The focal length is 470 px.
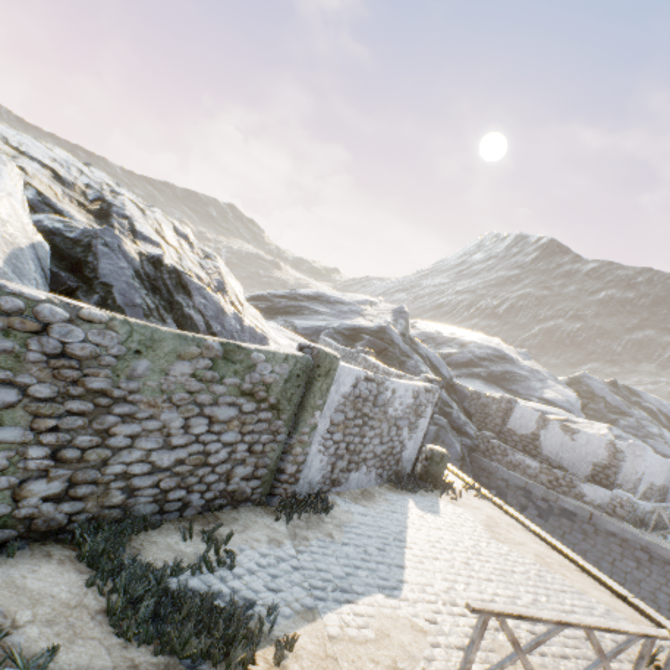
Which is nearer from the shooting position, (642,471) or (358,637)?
(358,637)

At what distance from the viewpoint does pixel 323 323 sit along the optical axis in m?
28.5

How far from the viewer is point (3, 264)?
24.4ft

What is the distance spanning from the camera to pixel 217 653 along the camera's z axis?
4582 millimetres

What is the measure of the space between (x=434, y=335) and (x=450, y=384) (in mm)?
12236

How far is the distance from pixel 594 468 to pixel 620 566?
4083 millimetres

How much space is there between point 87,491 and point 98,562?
97 centimetres

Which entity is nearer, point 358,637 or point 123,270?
point 358,637

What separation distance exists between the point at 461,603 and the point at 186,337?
621cm

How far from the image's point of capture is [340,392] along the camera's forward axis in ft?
32.7

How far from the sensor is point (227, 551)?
6726mm

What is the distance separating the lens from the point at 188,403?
6.99 m

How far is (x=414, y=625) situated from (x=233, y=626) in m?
2.91

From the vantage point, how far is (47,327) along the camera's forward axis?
5271 mm

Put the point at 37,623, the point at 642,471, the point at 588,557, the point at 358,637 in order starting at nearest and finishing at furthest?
the point at 37,623
the point at 358,637
the point at 588,557
the point at 642,471

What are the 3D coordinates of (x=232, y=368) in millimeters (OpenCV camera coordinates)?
(-1617, 574, 7478)

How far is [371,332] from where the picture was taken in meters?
25.2

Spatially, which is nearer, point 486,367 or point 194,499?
point 194,499

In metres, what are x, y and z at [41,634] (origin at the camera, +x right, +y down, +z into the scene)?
(-2.83, 2.91, 4.41)

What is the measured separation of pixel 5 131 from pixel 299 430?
1393 centimetres

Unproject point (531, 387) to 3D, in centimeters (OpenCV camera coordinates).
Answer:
(1458, 406, 3413)

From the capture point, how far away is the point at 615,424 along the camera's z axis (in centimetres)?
3673

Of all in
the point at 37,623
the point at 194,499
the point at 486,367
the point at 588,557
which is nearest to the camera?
the point at 37,623
